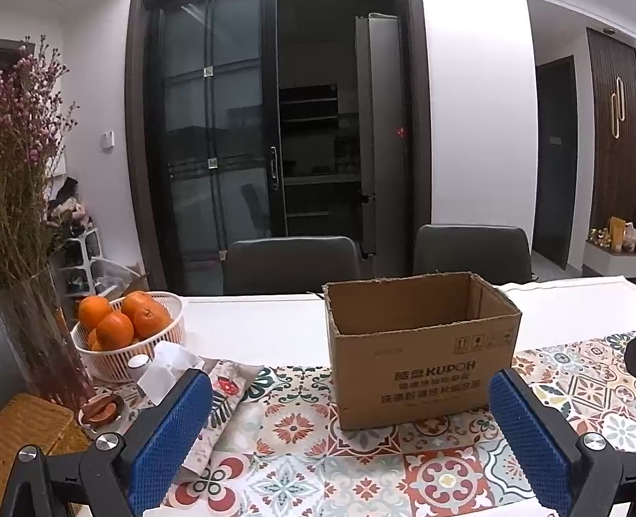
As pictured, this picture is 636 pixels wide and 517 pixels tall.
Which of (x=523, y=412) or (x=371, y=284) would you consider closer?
(x=523, y=412)

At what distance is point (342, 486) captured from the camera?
303mm

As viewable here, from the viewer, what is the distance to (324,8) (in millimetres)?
2545

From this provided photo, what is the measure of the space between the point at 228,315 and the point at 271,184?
102.2cm

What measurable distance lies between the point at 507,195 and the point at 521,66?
2.266 feet

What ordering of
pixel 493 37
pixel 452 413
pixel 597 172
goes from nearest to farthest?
pixel 452 413
pixel 493 37
pixel 597 172

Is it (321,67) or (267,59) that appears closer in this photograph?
(267,59)

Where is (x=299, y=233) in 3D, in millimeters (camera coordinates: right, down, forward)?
(-193, -264, 3523)

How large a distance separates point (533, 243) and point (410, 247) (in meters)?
2.392

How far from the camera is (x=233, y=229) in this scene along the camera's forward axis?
1.743 metres

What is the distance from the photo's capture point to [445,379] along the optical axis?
35.9cm

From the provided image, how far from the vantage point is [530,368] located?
0.443 m

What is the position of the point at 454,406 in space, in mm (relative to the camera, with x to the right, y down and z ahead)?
(175, 191, 377)

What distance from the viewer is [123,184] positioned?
1.579 metres

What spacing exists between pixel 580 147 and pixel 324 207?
258.7 cm

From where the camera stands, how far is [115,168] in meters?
1.553

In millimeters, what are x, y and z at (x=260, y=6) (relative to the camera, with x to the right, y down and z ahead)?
(-332, -1296, 1352)

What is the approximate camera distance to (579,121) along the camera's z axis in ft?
6.821

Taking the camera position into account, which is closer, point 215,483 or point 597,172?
point 215,483

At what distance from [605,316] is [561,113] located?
113.68 inches

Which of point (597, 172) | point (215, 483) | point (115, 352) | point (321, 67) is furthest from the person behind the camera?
point (321, 67)

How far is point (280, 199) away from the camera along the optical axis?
5.405 ft

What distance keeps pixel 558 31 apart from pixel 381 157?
2539 mm
